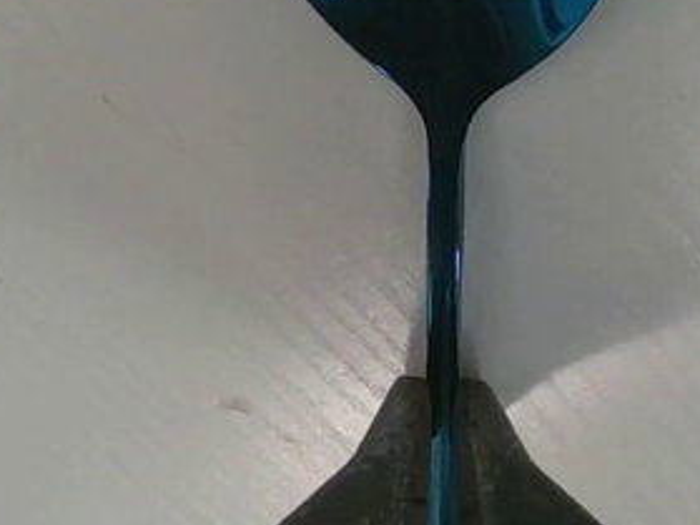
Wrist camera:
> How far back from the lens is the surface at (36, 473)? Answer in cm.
18.5 centimetres
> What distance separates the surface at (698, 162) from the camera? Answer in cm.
11.9 centimetres
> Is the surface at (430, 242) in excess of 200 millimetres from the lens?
No
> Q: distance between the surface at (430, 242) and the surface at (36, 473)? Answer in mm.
96 millimetres
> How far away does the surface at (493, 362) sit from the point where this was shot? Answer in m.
0.144 metres
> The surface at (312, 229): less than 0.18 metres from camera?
Yes
